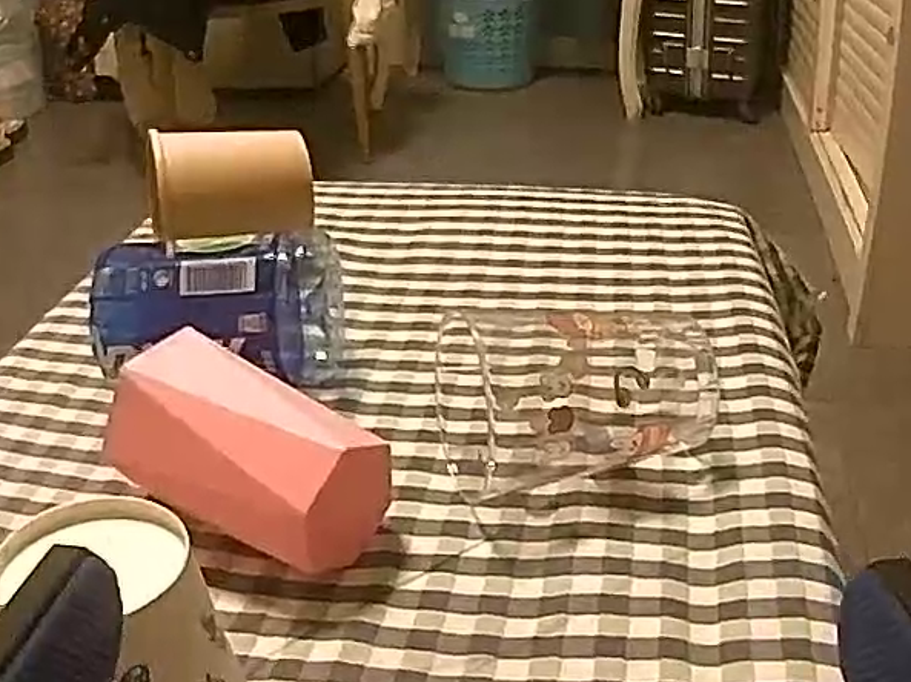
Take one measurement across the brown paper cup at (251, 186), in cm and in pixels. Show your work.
True size: about 9.0 cm
Endpoints: (149, 186), (312, 186)
Size in the image = 312 - 149 = 163 px
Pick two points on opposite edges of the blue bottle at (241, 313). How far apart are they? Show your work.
True size: about 11.3 cm
Endpoints: (89, 323), (341, 307)
Size in the image = sqrt((341 - 89)^2 + (323 - 307)^2) = 253 px
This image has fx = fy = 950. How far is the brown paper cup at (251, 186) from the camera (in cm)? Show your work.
Depth = focal length * true size / size in the image = 950 * 9.0 / 163 = 52.5 cm
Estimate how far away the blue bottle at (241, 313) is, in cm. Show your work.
Depth = focal length * true size / size in the image = 950 * 11.3 / 253 = 42.4 cm
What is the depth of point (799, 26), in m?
2.225
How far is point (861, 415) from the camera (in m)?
1.236
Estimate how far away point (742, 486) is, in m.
0.349
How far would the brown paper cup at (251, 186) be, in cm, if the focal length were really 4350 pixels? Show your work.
Depth = focal length * true size / size in the image = 4350 * 9.0 / 163 = 240.2 cm
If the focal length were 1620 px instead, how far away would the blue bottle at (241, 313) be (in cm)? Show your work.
Depth = focal length * true size / size in the image = 1620 * 11.3 / 253 = 72.4 cm
